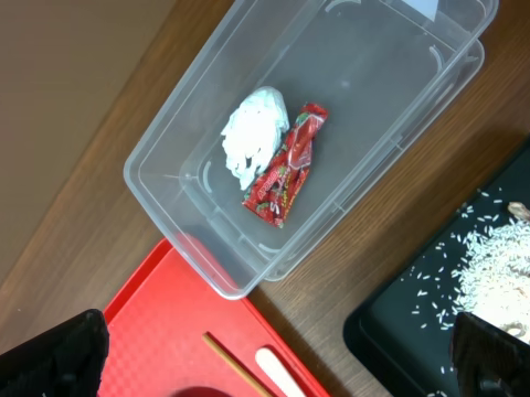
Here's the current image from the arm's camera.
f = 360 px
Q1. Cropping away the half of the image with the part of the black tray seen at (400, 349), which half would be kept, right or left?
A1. Left.

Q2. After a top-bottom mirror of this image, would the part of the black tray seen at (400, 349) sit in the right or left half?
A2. Right.

